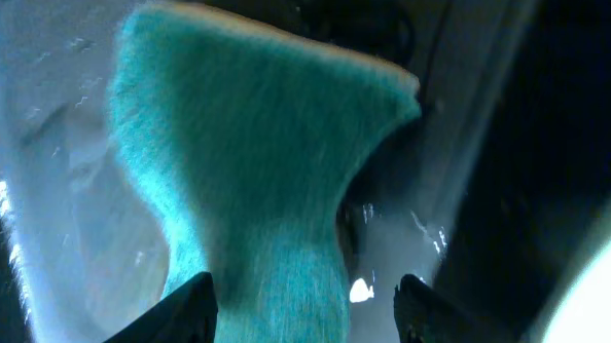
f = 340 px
the teal sponge near (252, 163) z-depth	8 centimetres
depth to the spot at (210, 28)	7 centimetres
straight-line distance the spot at (190, 116) to the teal sponge near (252, 163)	2 centimetres
greater camera distance (the spot at (190, 116), the spot at (534, 141))	The spot at (534, 141)
the spot at (78, 3) distance from lens	10 centimetres
